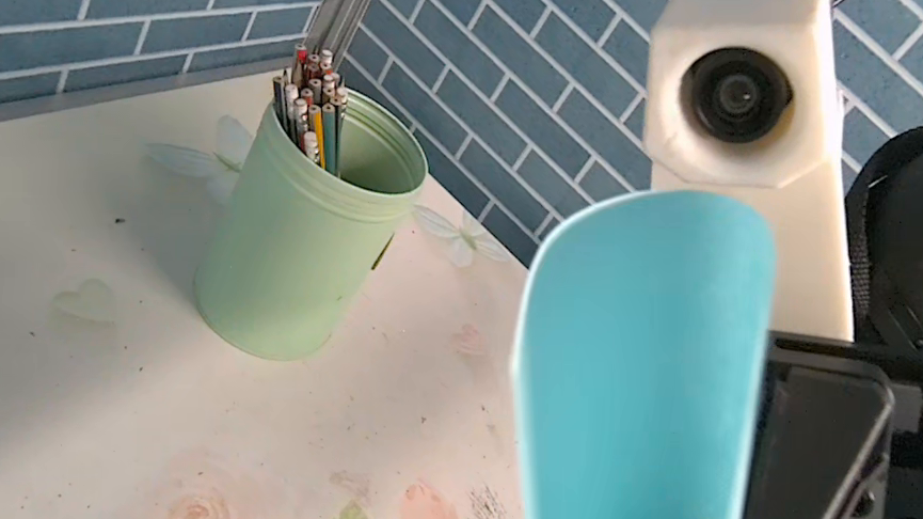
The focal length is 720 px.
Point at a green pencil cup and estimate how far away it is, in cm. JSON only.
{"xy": [306, 225], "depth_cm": 44.1}
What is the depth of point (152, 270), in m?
0.49
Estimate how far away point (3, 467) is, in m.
0.37
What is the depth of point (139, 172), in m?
0.54
